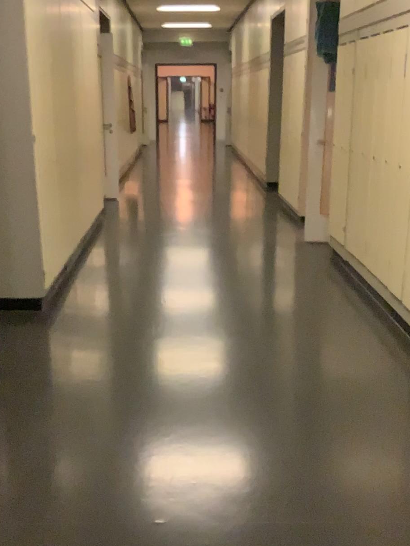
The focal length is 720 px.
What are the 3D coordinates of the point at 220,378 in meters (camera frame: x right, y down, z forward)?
(0.08, 0.55, 3.67)

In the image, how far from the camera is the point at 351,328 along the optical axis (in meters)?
4.45

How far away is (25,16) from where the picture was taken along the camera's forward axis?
4.37 metres

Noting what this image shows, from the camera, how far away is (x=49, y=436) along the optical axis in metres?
3.03

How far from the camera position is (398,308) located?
457cm

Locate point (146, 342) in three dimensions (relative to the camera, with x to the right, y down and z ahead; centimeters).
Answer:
(-34, 41, 418)

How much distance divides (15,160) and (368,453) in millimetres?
2795

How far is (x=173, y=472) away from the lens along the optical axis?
274 centimetres

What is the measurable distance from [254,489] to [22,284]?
258cm

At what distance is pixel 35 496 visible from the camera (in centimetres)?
256

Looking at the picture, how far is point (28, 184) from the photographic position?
451 cm

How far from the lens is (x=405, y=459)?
285 centimetres

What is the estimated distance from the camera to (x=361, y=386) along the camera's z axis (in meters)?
3.59

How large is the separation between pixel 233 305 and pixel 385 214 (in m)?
1.16

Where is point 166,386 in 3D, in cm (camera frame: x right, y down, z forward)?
(-19, 57, 357)
